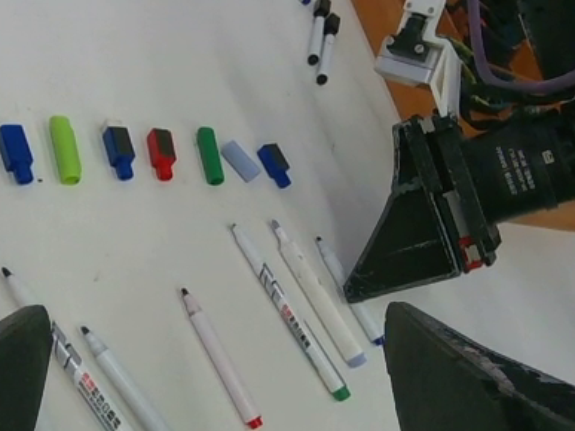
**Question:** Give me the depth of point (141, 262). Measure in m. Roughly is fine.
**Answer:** Approximately 0.32 m.

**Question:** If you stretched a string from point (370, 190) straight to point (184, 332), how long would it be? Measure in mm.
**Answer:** Approximately 233 mm.

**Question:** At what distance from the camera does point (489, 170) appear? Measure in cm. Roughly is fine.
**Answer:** Approximately 36 cm.

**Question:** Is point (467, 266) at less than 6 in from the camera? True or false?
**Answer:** False.

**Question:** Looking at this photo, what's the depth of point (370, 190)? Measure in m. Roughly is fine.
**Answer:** Approximately 0.50 m.

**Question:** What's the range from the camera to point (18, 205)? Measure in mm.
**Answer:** Approximately 296 mm.

